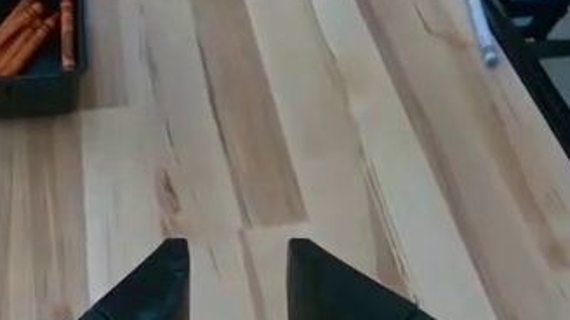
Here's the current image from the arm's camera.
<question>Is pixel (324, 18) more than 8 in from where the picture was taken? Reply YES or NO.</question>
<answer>YES</answer>
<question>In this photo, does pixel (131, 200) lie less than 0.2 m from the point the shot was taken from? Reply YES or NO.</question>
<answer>NO</answer>
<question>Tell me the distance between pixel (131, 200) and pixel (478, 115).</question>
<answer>Looks like 246 mm.</answer>
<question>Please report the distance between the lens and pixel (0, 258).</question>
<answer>Close to 300 mm.</answer>
